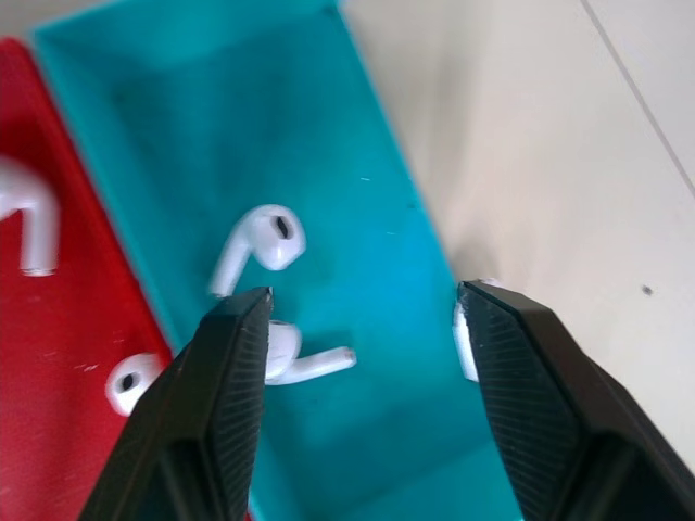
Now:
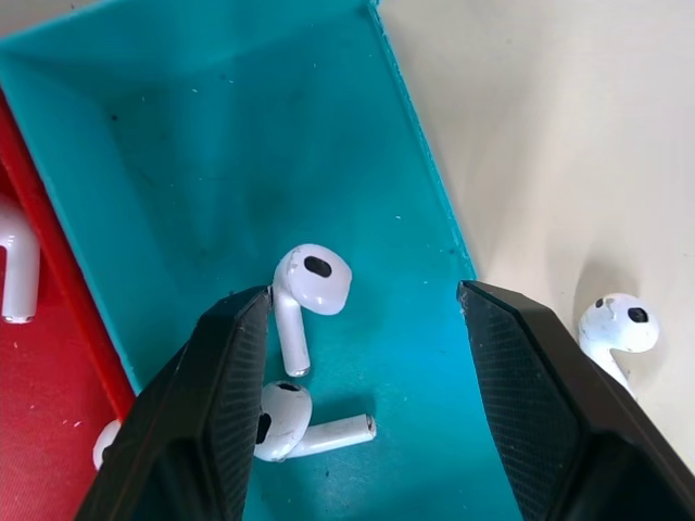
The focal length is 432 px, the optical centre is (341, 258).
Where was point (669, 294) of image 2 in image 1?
[591, 238]
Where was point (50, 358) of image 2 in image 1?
[67, 309]
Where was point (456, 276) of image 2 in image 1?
[416, 227]
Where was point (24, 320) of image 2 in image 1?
[48, 273]
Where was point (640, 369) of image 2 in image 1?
[572, 302]
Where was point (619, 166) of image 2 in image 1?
[545, 134]
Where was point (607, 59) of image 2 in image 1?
[530, 48]
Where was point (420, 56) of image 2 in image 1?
[379, 47]
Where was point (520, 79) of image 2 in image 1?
[461, 65]
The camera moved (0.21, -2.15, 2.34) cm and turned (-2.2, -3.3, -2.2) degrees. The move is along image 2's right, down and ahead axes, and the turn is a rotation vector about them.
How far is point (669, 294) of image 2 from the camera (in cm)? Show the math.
Same point in image 1: (591, 238)
Lens distortion: small
Corrected for the turn = (591, 238) rotated by (2.2, 3.3, 2.2) degrees = (627, 231)
Disparity in y = 231 - 294 = -63 px
Pixels from centre = 231 - 258 = -27 px
Depth = (focal length * move down - pixels from centre * move ahead) / disparity = (432 * (-2.15) - (-27) * 2.34) / (-63) = (-928.8 - (-63.18)) / (-63) = -865.62 / (-63) = 13.7 cm
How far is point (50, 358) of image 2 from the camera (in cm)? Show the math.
Same point in image 1: (67, 309)
Lens distortion: small
Corrected for the turn = (67, 309) rotated by (2.2, 3.3, 2.2) degrees = (100, 281)
Disparity in y = 281 - 358 = -77 px
Pixels from centre = 281 - 258 = 23 px
Depth = (focal length * move down - pixels from centre * move ahead) / disparity = (432 * (-2.15) - 23 * 2.34) / (-77) = (-928.8 - 53.82) / (-77) = -982.62 / (-77) = 12.8 cm
